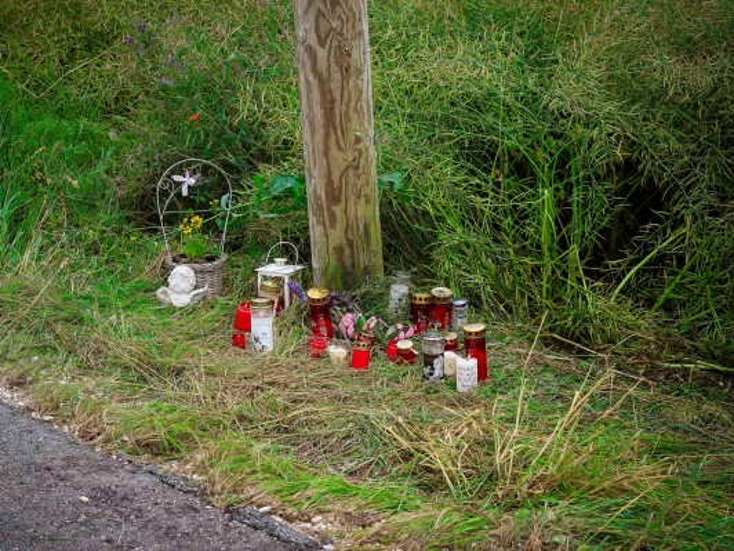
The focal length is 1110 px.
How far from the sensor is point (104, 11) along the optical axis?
22.5 feet

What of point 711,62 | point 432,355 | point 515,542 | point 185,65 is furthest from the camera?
point 185,65

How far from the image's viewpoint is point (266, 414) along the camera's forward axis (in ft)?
12.6

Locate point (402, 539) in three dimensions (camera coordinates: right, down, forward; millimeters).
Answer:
(97, 728, 3059)

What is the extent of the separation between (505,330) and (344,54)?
1286mm

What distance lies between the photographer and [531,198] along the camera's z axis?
4.88 meters

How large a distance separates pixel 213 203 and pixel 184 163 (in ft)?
1.22

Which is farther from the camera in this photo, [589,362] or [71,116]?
[71,116]

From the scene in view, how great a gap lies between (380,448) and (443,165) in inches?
68.0

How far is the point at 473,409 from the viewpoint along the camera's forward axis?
3.83 m

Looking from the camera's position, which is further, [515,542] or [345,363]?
[345,363]

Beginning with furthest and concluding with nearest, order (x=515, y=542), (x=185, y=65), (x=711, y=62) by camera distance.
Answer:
(x=185, y=65)
(x=711, y=62)
(x=515, y=542)

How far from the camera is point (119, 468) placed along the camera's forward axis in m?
3.55

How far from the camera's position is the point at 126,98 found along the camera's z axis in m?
6.40

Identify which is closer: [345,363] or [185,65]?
[345,363]

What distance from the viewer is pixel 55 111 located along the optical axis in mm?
6402

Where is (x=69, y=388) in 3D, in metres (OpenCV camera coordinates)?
(-1.11, 0.42, 4.09)

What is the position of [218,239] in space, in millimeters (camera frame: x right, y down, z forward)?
(-727, -176, 5404)

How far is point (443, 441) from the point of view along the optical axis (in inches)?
138

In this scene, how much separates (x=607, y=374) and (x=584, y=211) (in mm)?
1033

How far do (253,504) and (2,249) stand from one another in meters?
2.28

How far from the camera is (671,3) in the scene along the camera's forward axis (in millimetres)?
5528

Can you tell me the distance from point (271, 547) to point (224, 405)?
3.08ft
